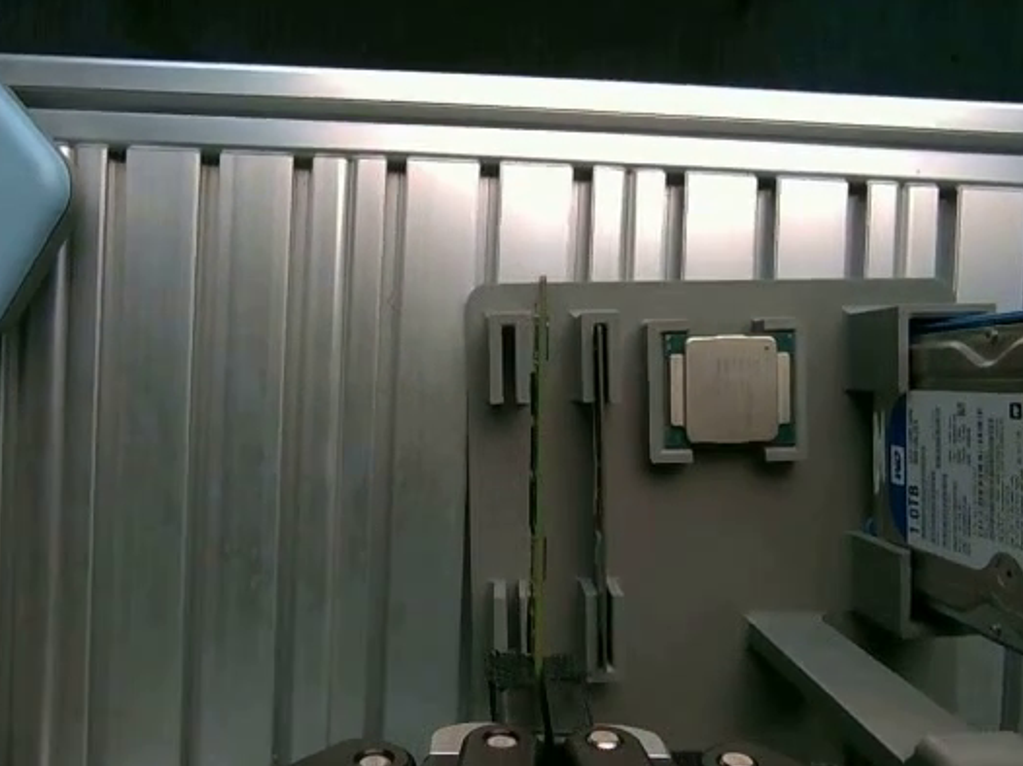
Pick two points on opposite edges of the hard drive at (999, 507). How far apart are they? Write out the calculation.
Real size ≈ 10.4 cm
Edge pixels: (999, 315), (999, 640)
Size in pixels = 640 − 315 = 325 px
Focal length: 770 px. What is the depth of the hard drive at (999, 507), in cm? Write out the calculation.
Distance = focal length × real size / size in pixels = 770 × 10.4 / 325 = 24.6 cm
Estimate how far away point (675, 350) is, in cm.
31.3
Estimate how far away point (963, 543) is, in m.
0.259
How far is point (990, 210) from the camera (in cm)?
33.3
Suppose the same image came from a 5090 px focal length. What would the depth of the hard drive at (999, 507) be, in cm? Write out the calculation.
Distance = focal length × real size / size in pixels = 5090 × 10.4 / 325 = 162.9 cm
